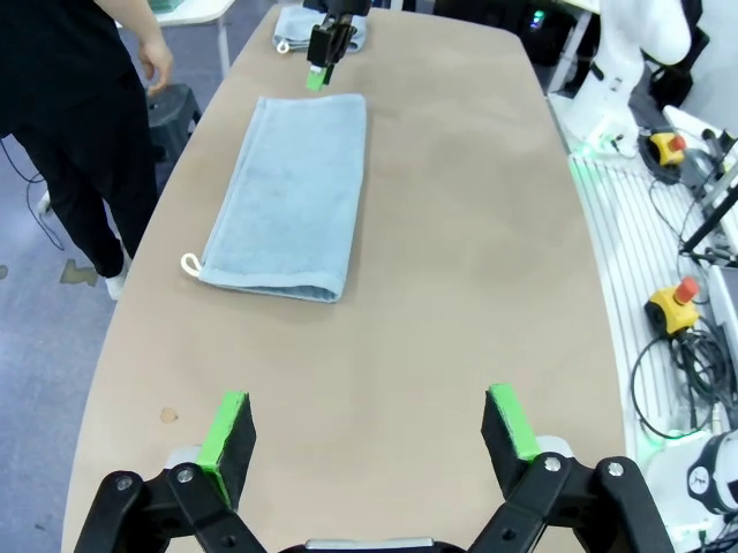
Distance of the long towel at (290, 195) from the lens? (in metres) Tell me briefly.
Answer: I'd say 0.520 m.
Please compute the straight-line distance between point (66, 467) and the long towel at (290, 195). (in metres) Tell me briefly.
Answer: That's roughly 1.276 m.
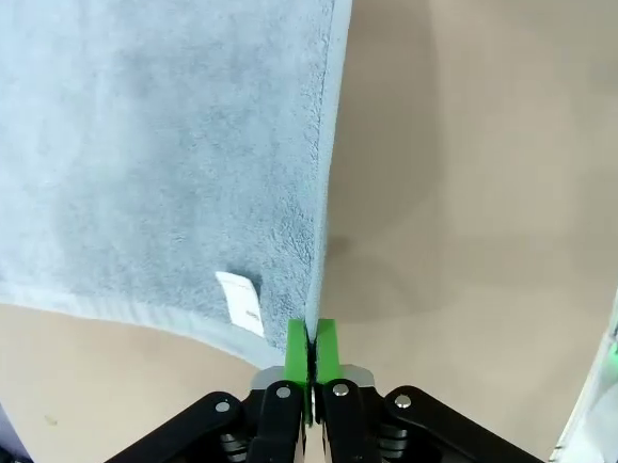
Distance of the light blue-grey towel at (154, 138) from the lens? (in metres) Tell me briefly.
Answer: I'd say 0.208 m.
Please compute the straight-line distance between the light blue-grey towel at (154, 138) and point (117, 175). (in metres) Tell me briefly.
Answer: That's roughly 0.036 m.
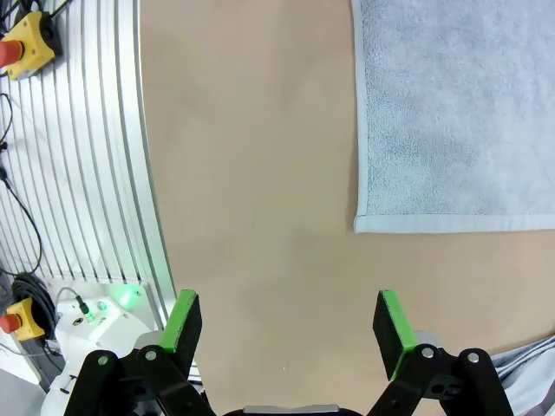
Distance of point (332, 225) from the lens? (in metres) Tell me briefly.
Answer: I'd say 0.258 m.
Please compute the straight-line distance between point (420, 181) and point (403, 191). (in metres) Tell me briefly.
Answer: That's roughly 0.017 m.
